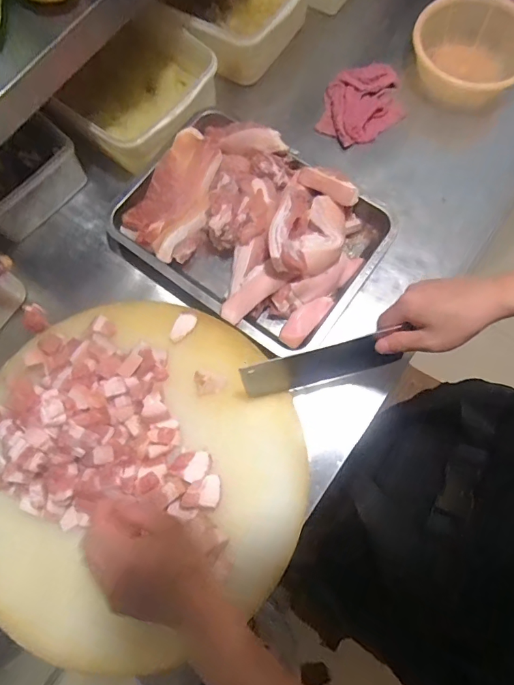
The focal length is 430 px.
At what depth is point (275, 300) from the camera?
58.3 cm

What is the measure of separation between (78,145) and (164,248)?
24.0 centimetres

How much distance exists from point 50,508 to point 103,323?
0.23 meters

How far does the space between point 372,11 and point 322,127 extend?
23.6 cm

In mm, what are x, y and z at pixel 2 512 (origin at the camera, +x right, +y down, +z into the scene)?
(-312, 208, 532)

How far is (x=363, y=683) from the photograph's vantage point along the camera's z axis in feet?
3.67

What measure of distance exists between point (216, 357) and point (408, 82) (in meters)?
0.56

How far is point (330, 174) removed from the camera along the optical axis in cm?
59.3

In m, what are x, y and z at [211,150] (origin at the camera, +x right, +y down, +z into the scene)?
(-0.063, -0.268, 0.604)

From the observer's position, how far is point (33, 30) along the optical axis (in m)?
0.46

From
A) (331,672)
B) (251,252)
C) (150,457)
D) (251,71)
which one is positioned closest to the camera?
(150,457)

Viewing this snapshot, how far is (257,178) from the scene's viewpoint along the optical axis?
1.980 feet

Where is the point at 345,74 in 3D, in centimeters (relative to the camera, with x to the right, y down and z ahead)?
(13.8, -41.6, 67.3)

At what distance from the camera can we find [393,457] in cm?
45.8

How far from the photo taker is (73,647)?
18.96 inches

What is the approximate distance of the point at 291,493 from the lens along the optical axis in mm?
517

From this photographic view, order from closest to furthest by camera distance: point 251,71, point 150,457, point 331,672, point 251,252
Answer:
point 150,457, point 251,252, point 251,71, point 331,672

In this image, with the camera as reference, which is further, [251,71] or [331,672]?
[331,672]

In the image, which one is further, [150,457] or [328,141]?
[328,141]

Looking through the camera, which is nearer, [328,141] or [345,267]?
[345,267]

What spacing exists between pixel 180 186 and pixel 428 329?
1.282ft

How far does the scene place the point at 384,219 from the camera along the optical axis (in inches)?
24.52

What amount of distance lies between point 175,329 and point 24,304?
233 millimetres
